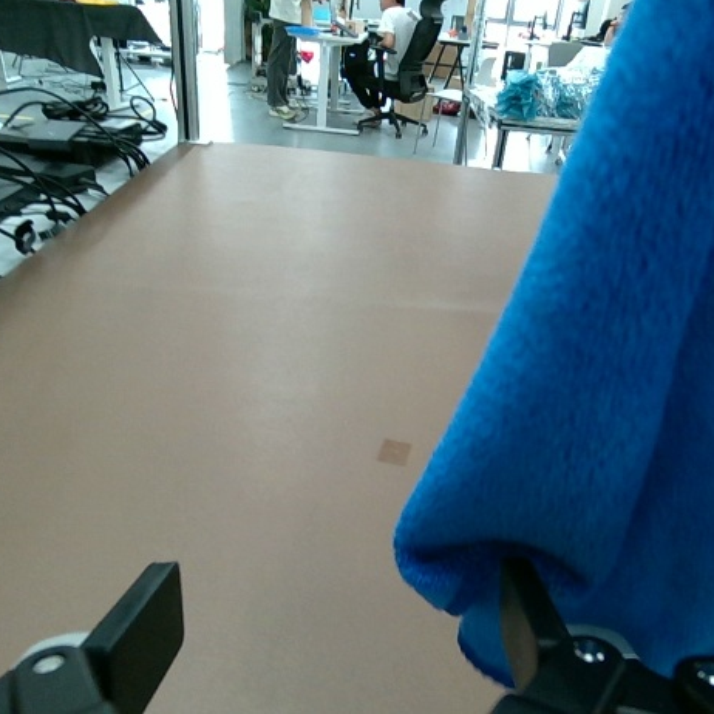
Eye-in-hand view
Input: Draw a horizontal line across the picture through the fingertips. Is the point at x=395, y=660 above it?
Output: no
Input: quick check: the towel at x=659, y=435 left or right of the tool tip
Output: right
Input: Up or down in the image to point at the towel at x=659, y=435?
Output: up
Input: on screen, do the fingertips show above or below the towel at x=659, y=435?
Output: below
